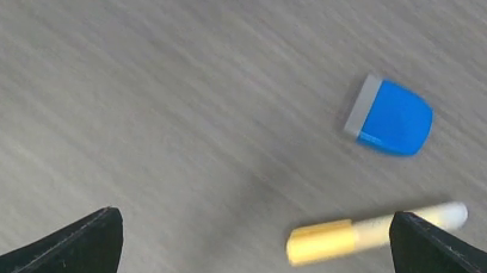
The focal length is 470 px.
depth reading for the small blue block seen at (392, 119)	30 centimeters
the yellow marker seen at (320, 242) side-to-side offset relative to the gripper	Right 4 centimeters
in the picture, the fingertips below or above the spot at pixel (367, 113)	Below
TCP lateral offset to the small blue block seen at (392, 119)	Right 9 centimeters
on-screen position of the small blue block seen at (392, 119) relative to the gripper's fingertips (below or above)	Above
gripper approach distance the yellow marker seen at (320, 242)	7 centimeters
